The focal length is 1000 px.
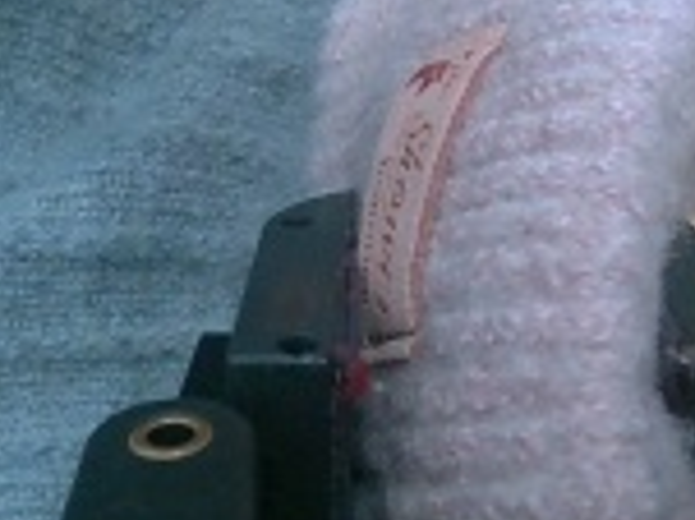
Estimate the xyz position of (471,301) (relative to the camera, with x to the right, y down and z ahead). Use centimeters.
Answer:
(1.0, 0.3, 8.2)

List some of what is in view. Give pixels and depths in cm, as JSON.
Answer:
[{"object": "knit glove", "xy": [2, 223], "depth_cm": 12.2}]

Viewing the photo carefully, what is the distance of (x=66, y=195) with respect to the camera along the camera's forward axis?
0.12m

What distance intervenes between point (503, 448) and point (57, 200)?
0.07m

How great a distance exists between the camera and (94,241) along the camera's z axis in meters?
0.12

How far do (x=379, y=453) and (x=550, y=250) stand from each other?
22 millimetres

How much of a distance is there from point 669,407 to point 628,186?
18mm

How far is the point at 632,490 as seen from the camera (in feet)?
0.23

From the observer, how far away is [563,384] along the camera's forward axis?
76 mm

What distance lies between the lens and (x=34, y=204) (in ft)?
0.41

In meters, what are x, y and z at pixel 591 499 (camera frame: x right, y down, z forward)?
(0.018, 0.017, 0.072)

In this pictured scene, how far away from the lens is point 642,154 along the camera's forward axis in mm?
81

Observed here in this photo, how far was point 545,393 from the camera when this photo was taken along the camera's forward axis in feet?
0.25

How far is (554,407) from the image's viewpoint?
75 millimetres
